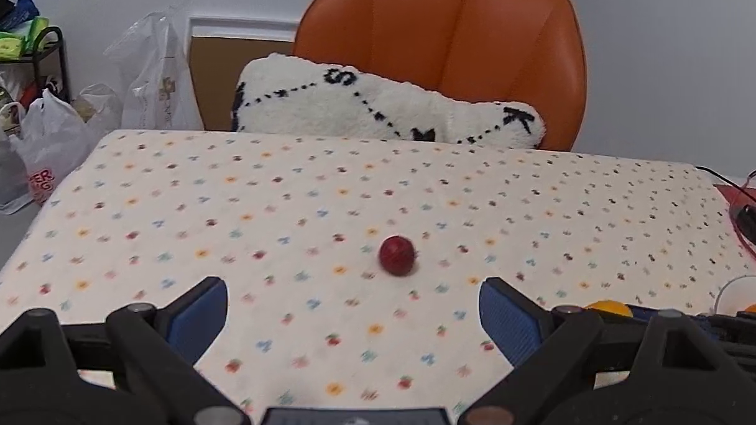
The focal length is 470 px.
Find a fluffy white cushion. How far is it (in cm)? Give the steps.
Pixel: (391, 104)
Edge pixels: (235, 91), (536, 110)
Apparent size = √((536 − 235)² + (110 − 91)²) = 302 px
Real size ≈ 45.6 cm
Depth = focal length × real size ÷ apparent size = 470 × 45.6 ÷ 302 = 71.0 cm
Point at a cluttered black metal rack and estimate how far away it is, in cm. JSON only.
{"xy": [5, 69], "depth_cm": 124.5}
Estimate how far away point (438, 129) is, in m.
0.667
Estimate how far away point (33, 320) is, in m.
0.079
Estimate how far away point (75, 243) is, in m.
0.265
